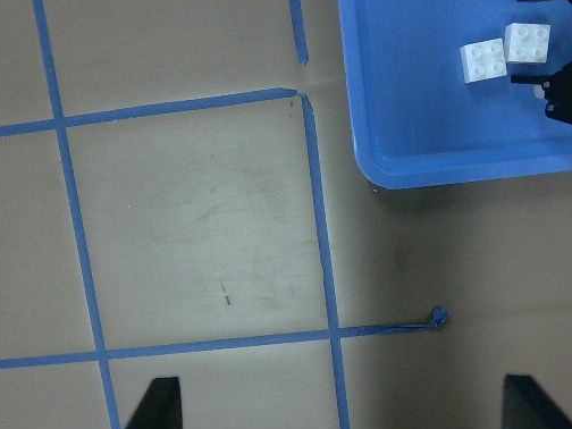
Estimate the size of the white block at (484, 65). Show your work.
Actual size: about 3.2 cm
Edge pixels: (480, 42), (487, 78)
Size in the image = sqrt((487 - 480)^2 + (78 - 42)^2) = 37 px
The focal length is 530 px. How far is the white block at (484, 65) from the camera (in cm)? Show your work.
Depth = focal length * actual size / size in the image = 530 * 3.2 / 37 = 45.8 cm
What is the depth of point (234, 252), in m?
0.519
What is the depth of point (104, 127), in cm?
51.0
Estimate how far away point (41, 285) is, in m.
0.538
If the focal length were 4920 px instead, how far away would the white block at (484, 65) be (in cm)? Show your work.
Depth = focal length * actual size / size in the image = 4920 * 3.2 / 37 = 425.5 cm
